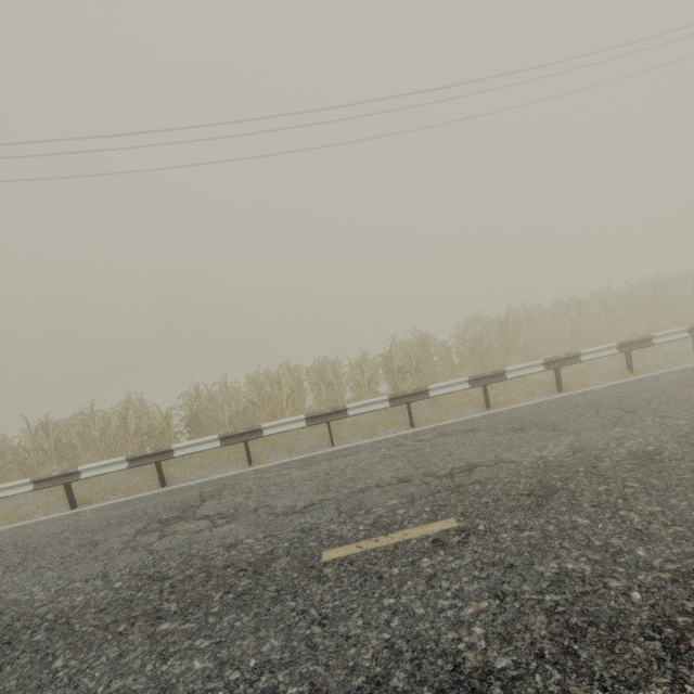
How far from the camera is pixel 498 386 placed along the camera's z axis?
33.7 feet

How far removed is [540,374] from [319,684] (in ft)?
33.7

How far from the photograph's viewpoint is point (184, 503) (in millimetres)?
6633

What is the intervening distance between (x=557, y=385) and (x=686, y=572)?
6414 mm

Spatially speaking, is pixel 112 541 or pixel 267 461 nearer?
pixel 112 541

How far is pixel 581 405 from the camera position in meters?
7.46

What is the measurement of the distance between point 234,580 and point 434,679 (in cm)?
254

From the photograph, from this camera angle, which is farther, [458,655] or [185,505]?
[185,505]

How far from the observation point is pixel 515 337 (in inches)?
528

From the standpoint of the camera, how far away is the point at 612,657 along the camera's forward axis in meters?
2.65

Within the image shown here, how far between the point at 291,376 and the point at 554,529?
1017cm

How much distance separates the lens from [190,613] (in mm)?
3865

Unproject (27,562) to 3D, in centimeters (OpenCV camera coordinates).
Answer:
(-519, 350, 564)

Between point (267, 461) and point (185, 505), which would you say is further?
point (267, 461)

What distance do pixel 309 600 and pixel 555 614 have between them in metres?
2.36

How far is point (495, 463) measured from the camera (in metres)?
5.71

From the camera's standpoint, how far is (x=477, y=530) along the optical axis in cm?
423

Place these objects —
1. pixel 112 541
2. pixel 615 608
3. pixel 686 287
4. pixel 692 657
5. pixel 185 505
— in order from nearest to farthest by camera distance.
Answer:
pixel 692 657
pixel 615 608
pixel 112 541
pixel 185 505
pixel 686 287

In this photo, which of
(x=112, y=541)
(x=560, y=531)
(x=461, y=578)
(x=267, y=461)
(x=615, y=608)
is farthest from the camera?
(x=267, y=461)

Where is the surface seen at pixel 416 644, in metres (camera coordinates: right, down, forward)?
(0.61, 2.60, 3.03)

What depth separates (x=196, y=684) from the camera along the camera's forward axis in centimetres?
306
